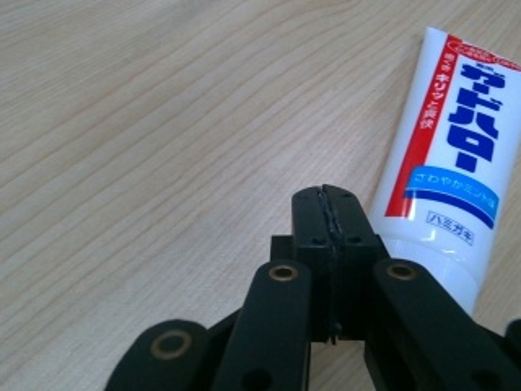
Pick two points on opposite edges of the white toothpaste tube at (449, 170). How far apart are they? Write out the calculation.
True size ~ 4.4 cm
Edge pixels: (392, 152), (505, 188)
Apparent size = sqrt((505 - 392)**2 + (188 - 152)**2) = 119 px
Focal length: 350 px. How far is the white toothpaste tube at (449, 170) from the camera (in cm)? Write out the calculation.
Distance from the camera = focal length * true size / apparent size = 350 * 4.4 / 119 = 12.9 cm
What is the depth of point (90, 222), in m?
0.136
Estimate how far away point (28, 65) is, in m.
0.164
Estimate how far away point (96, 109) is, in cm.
15.6
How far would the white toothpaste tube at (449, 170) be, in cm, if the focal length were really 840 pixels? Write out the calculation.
Distance from the camera = focal length * true size / apparent size = 840 * 4.4 / 119 = 31.1 cm
